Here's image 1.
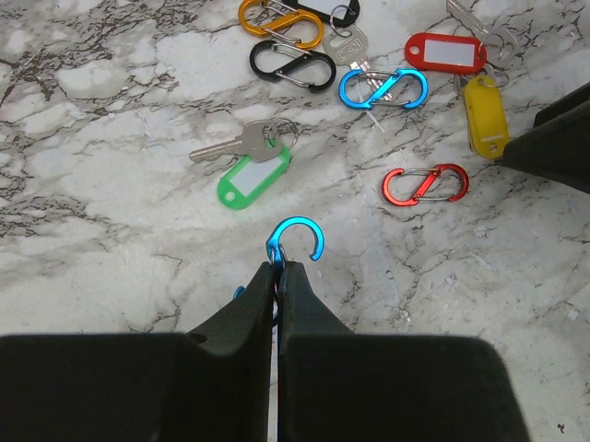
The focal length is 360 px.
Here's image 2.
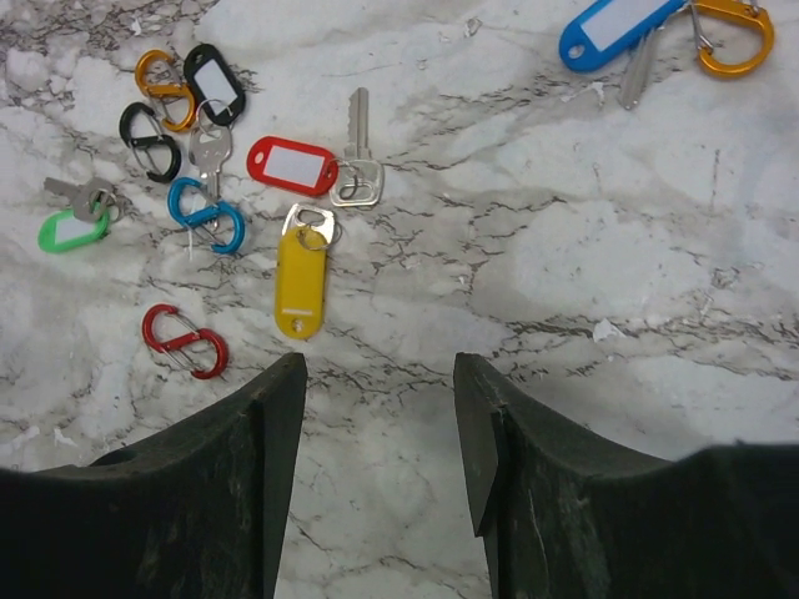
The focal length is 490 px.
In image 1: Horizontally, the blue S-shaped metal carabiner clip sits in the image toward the right.
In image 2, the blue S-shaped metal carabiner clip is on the left.
